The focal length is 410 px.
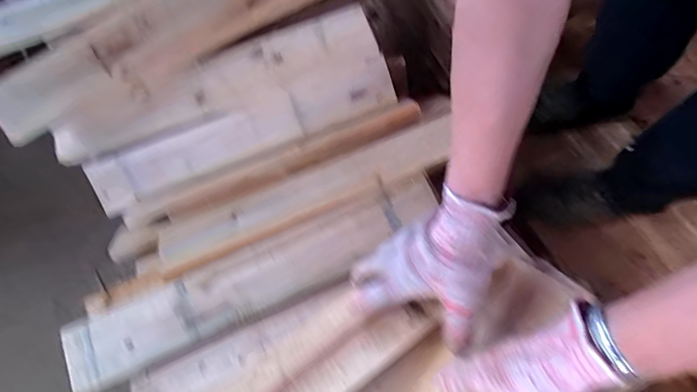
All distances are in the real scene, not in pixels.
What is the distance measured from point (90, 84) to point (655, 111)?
127.9 centimetres

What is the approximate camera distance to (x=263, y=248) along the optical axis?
53.0 centimetres

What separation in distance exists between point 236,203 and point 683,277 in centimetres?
51.9

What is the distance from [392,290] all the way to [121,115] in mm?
503

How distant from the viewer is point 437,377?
1.215 feet

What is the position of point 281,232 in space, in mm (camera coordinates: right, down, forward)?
(-90, 49, 544)

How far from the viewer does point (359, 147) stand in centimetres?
62.3

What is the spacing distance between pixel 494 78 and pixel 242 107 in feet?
1.347

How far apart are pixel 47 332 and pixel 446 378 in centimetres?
225.0

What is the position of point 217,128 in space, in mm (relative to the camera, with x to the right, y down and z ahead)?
(-204, -105, 631)

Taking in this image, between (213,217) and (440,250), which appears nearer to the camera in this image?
(440,250)

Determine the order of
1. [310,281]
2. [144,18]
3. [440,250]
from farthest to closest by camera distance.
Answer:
[144,18]
[310,281]
[440,250]

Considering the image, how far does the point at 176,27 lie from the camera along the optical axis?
0.574 metres

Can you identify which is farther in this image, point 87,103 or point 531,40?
point 87,103

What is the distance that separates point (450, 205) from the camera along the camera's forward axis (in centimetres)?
37.7

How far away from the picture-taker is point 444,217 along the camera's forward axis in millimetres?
381

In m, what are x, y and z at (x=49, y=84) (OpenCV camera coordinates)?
(-0.426, -0.159, 0.578)

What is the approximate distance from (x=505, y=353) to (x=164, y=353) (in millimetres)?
405

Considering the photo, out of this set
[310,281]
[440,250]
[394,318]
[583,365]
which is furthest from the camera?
[310,281]

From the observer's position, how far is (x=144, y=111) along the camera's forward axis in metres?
0.632

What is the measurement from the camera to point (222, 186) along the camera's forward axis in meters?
0.649

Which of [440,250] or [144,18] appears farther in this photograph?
[144,18]

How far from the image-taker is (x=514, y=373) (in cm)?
32.3
